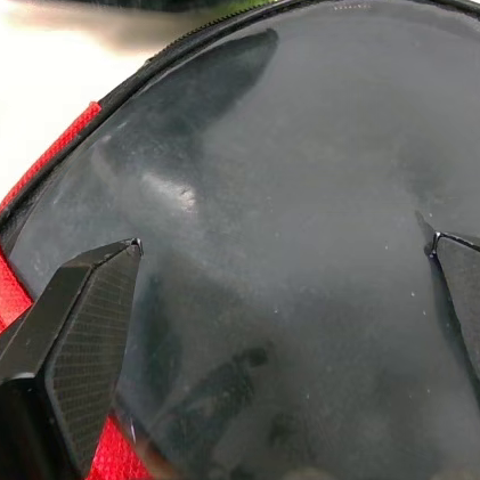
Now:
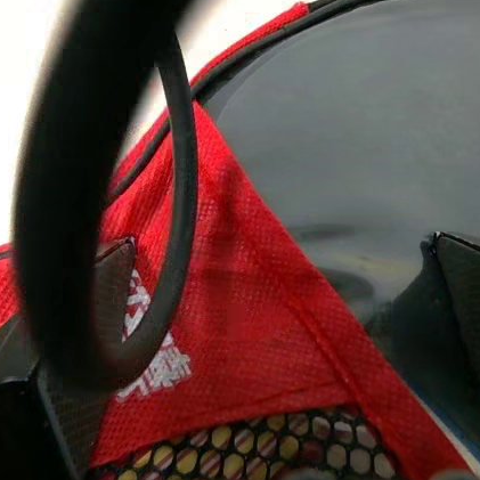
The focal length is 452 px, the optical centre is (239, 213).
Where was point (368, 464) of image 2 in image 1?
out of view
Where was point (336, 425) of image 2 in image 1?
out of view
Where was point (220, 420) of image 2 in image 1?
out of view
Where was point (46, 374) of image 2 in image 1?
on the gripper
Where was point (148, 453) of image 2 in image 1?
out of view
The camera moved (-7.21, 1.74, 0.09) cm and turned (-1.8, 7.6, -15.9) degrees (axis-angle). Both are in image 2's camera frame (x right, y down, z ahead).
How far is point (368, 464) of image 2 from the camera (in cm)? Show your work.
Same point in image 1: out of view, so can't triangulate
Depth by eye ≈ 7.5 cm
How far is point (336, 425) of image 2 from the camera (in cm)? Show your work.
Same point in image 1: out of view, so can't triangulate
Depth by eye ≈ 8.0 cm
